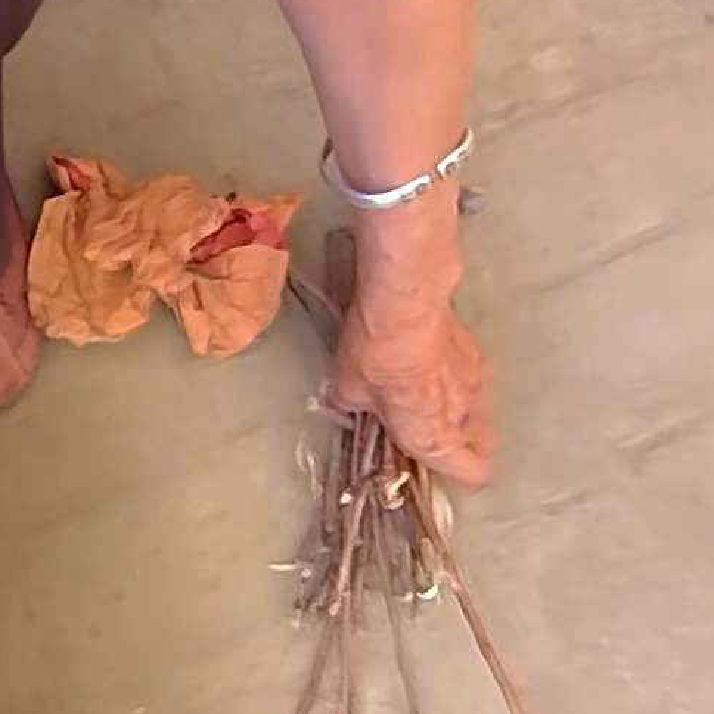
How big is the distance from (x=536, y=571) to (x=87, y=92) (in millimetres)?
434

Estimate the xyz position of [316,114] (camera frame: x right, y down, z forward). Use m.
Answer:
(-0.033, -0.177, 0.629)

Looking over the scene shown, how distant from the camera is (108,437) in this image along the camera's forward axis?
520mm

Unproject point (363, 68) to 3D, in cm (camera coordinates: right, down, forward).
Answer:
(0.1, -10.6, 32.0)

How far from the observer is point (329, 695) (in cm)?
50.9

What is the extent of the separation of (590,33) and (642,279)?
0.678 feet

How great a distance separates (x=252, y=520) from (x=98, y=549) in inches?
3.66

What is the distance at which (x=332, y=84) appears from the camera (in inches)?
13.24

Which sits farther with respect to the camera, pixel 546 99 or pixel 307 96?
pixel 546 99

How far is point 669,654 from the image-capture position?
57.3cm

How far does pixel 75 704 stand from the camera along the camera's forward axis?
472mm

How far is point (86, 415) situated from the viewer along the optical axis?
52.0 cm

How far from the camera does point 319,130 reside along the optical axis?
0.625 meters

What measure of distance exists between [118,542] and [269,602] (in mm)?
92

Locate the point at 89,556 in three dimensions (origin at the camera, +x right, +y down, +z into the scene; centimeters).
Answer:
(-15.6, 11.4, 49.5)

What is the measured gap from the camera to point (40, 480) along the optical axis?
0.499m

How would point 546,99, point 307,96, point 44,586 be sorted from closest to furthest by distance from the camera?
point 44,586 → point 307,96 → point 546,99

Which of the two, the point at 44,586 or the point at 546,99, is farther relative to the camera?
the point at 546,99

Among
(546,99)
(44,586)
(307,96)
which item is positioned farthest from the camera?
(546,99)

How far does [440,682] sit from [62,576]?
0.734ft

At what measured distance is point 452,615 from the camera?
546 mm

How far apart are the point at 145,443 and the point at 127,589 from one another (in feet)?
0.276
